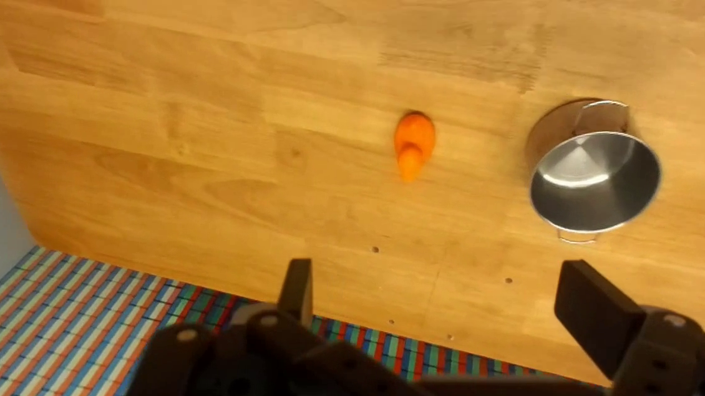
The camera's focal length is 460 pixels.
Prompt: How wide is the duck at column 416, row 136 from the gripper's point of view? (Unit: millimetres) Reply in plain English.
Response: The duck at column 416, row 136 measures 38 mm across.

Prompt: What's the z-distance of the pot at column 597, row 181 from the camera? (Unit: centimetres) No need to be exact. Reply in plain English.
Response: The pot at column 597, row 181 is at a depth of 42 cm.

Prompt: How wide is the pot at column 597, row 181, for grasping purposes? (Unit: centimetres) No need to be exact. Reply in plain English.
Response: The true width of the pot at column 597, row 181 is 10 cm.

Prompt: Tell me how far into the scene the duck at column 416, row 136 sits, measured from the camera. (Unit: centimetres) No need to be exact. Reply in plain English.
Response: Looking through the camera, the duck at column 416, row 136 is about 42 cm away.

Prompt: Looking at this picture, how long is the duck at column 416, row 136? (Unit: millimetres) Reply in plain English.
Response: The real-world length of the duck at column 416, row 136 comes to approximately 63 mm.

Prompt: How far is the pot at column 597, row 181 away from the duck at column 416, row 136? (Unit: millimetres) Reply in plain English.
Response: From the pot at column 597, row 181 to the duck at column 416, row 136 it is 173 mm.

